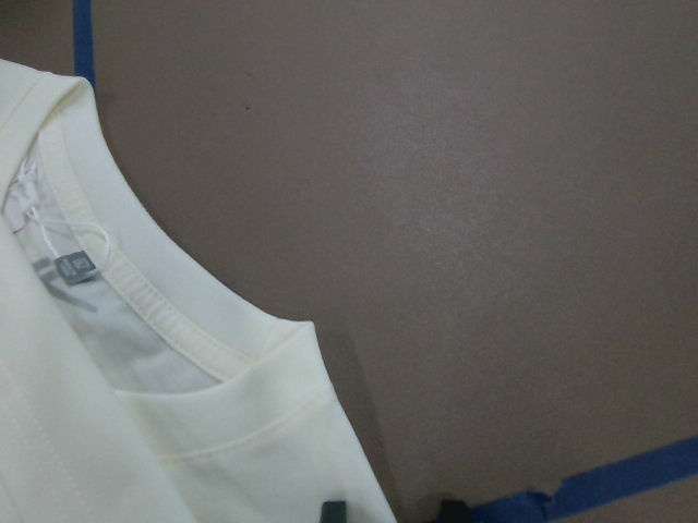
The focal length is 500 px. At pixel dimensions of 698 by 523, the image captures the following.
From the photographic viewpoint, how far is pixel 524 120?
0.703ft

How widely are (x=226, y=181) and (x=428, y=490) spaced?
14.2cm

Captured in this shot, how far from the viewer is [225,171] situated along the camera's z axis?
21.7cm

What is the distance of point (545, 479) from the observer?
6.04 inches

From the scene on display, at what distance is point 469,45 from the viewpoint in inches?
9.29

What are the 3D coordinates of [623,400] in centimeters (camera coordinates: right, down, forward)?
(8.8, 4.5, 16.1)

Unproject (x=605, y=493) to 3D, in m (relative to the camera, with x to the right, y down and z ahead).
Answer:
(0.076, 0.070, 0.150)

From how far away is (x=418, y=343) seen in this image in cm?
17.6

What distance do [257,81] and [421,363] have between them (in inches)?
6.00

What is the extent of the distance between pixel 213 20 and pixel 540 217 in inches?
7.51

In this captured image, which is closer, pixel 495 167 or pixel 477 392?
pixel 477 392

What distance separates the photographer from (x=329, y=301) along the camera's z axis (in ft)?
0.61

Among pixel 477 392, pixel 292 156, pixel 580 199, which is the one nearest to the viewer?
pixel 477 392

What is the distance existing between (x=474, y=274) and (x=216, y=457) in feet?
0.36

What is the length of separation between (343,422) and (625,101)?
0.580 ft

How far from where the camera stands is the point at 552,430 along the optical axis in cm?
15.9

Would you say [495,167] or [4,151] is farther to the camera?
[4,151]

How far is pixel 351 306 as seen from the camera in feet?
0.60

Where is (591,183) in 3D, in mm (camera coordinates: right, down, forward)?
(95, -30, 198)

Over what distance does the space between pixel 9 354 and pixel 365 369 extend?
12.8cm

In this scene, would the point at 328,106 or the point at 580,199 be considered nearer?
the point at 580,199

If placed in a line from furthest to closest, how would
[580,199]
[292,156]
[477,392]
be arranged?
[292,156] > [580,199] > [477,392]

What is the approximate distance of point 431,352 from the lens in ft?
0.57
